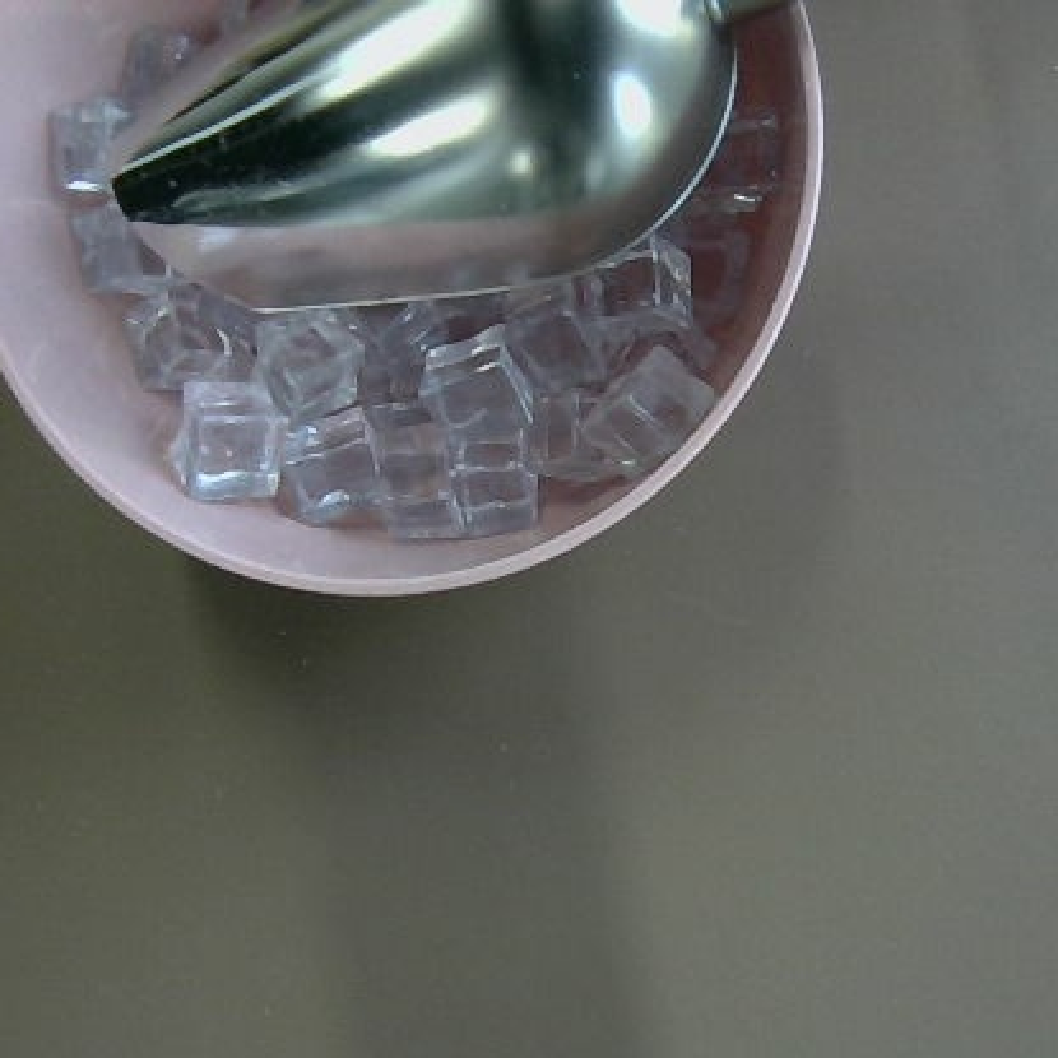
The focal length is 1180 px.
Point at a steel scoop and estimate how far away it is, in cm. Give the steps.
Pixel: (360, 151)
Opposite edges: (118, 154), (712, 154)
Size in the image = 712 − 118 = 594 px
True size ≈ 14.8 cm
Depth = focal length × true size / size in the image = 1180 × 14.8 / 594 = 29.4 cm
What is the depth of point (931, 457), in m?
0.356
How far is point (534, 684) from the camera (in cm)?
36.3
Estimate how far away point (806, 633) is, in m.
0.358
